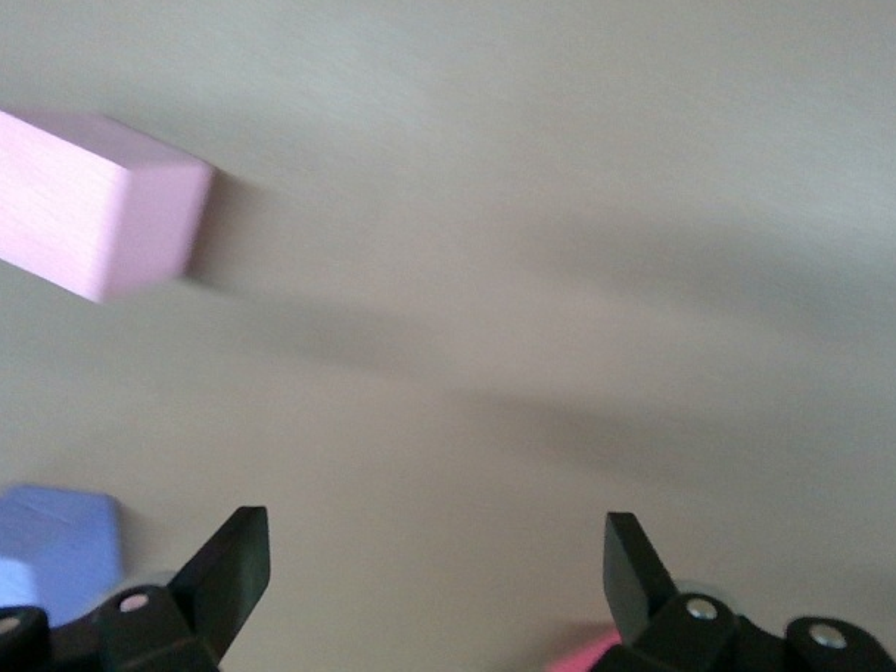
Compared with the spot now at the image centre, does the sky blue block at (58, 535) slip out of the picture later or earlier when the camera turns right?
Earlier

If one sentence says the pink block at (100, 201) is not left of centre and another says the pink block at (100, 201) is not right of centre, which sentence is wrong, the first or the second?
The first

